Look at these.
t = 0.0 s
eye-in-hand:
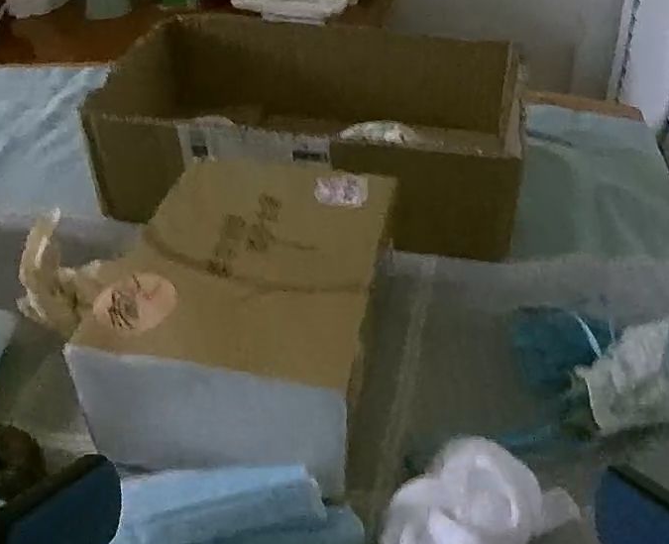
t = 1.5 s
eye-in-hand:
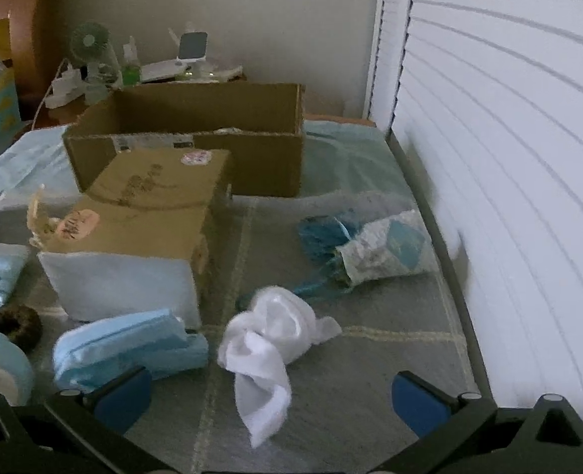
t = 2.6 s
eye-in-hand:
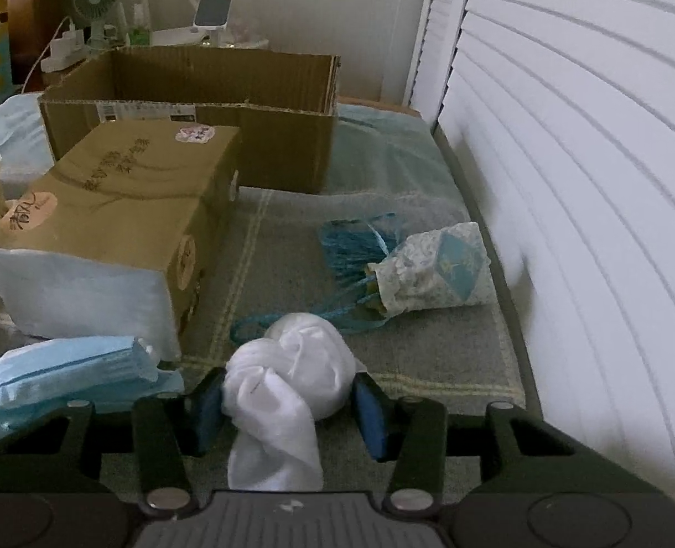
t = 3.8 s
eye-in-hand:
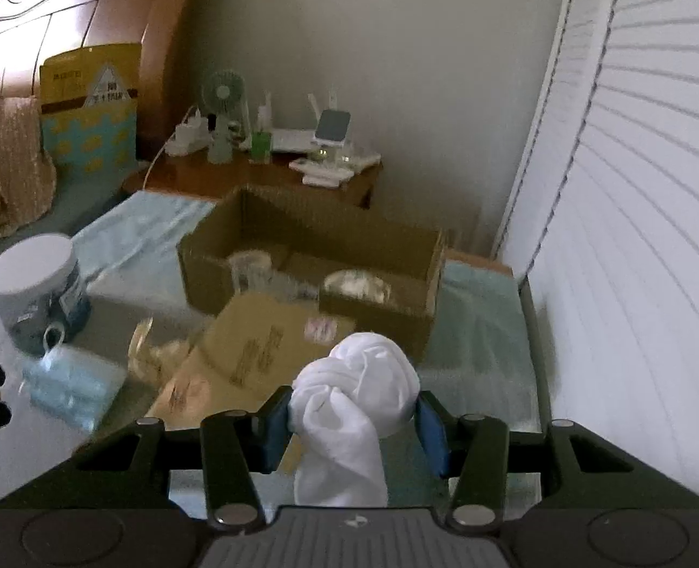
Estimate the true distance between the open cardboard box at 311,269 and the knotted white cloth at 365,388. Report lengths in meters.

0.310

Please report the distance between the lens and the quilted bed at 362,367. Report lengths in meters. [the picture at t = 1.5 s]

0.198

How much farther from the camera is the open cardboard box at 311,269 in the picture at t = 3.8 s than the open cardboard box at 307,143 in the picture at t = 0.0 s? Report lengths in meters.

0.085

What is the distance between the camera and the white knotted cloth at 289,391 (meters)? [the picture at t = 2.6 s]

0.117

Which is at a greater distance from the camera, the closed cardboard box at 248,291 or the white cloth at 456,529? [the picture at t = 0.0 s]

closed cardboard box

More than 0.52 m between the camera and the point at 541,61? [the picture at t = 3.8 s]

Yes.

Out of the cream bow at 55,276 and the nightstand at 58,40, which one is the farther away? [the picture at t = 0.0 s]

nightstand

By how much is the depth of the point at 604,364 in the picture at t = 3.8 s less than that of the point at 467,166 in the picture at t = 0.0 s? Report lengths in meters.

0.083

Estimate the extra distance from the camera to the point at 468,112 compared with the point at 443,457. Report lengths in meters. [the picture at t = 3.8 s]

0.787

